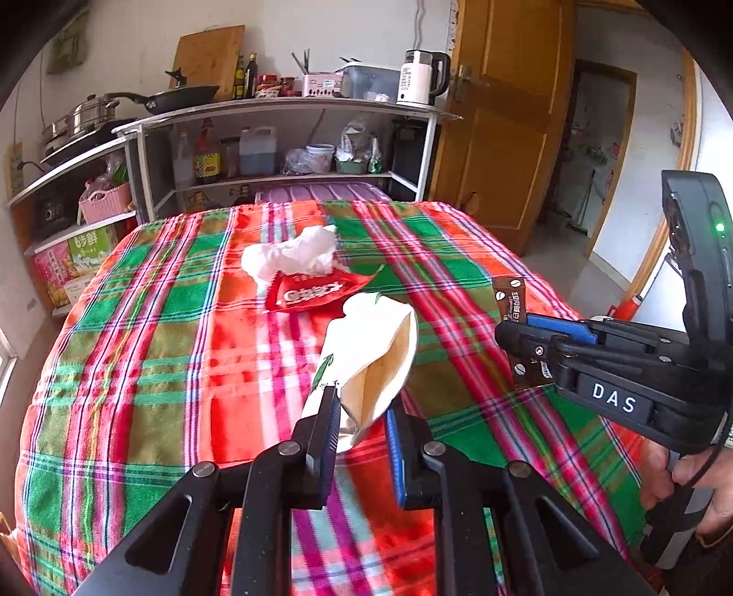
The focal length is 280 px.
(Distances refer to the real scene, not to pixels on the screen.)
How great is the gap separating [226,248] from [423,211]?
0.31m

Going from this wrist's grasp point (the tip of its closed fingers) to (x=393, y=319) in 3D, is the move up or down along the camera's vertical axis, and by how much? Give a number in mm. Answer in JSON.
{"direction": "up", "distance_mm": 35}

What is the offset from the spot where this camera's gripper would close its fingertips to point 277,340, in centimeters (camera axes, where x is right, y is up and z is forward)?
(-6.2, 2.1, 6.7)

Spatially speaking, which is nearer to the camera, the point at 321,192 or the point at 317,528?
the point at 317,528

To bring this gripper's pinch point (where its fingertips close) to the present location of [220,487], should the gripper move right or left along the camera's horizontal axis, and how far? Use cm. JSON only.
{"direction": "left", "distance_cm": 3.9}

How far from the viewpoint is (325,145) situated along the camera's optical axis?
108.8 cm

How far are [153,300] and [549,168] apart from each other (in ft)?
5.84

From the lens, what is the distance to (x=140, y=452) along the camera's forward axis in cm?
11.7

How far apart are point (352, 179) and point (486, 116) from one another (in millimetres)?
697

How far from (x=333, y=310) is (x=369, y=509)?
15.6 centimetres

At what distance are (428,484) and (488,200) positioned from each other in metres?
1.46

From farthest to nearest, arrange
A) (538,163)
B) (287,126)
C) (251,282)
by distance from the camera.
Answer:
(538,163), (287,126), (251,282)

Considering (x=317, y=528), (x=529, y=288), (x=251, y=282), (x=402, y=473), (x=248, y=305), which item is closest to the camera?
(x=402, y=473)

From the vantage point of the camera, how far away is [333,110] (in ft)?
3.41

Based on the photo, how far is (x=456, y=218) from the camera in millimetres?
439

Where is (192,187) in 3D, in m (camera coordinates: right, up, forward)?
(-0.709, 0.554, 0.916)

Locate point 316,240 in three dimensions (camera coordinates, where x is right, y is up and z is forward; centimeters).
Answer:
(-4.3, 7.4, 25.1)

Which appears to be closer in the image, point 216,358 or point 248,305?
point 216,358

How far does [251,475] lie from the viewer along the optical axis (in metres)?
0.06

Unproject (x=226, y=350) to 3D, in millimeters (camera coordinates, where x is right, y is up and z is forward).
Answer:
(-98, -21, 184)

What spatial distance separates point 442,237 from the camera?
14.69 inches

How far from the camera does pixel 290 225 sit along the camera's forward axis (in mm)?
342

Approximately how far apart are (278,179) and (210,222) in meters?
0.82

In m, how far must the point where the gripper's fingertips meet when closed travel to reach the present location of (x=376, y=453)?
0.04

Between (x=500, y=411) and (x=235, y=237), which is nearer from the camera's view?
(x=500, y=411)

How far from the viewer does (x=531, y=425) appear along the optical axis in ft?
0.54

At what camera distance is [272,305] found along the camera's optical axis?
0.21 m
